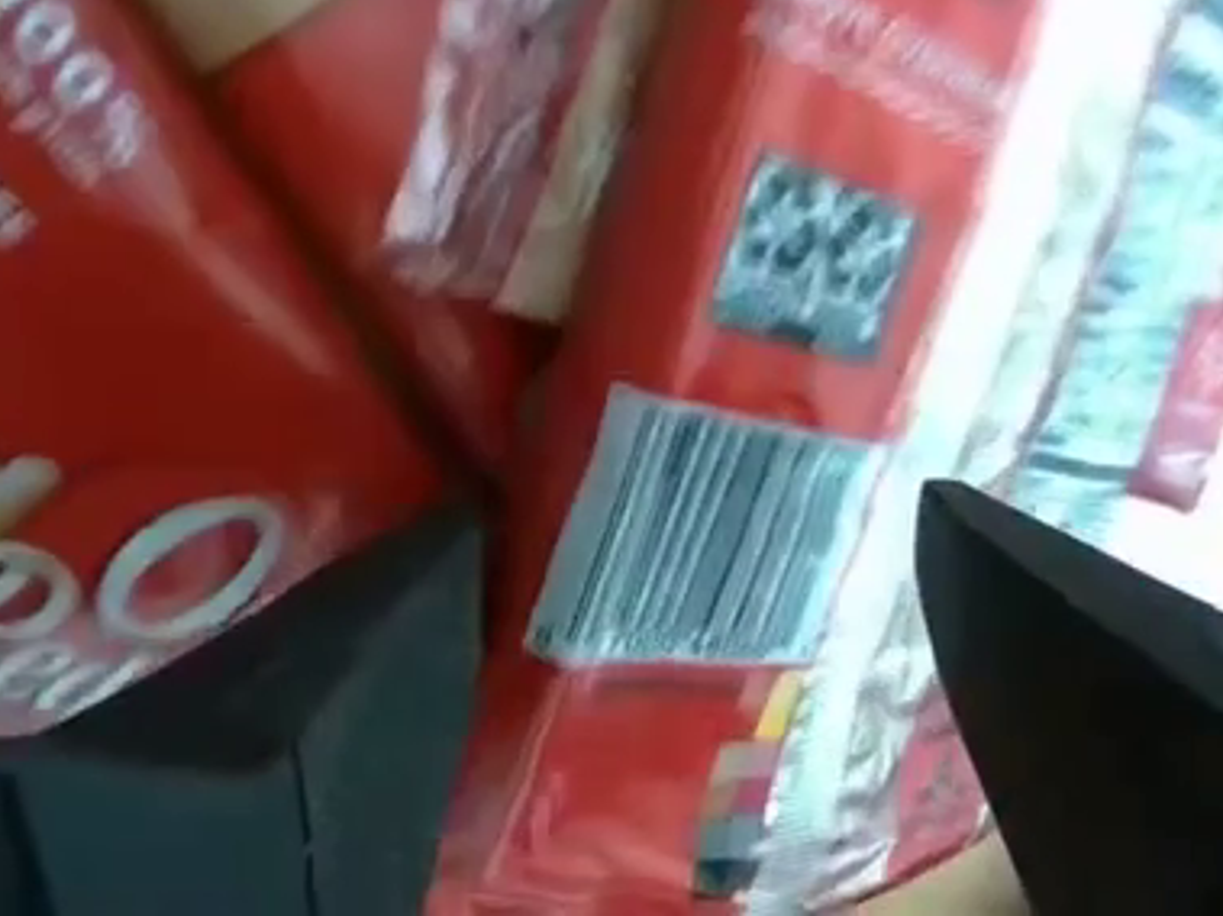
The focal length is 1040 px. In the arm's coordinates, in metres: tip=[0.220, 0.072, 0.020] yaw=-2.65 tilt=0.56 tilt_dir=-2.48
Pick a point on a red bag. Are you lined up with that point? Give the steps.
Red bag: at (717, 401)
Spot straight below the gripper: (709, 516)
Gap right in the image ≈ 0.000 m
Gap up in the image ≈ 0.013 m
Image right, in the arm's axes = (cos(yaw), sin(yaw)) = (cos(-2.65), sin(-2.65)) = (-0.882, -0.472)
Image up, in the arm's axes = (-sin(yaw), cos(yaw)) = (0.472, -0.882)
Move = gap right * image right + gap up * image up = 0.000 * (-0.882, -0.472) + 0.013 * (0.472, -0.882) = (0.006, -0.011) m
Goal = tip + move = (0.220, 0.072) + (0.006, -0.011) = (0.226, 0.061) m
Length of the move = sqrt(0.006^2 + (-0.011)^2) = 0.013 m
Lined up (within 0.02 m)? 0.013 < 0.02, so yes
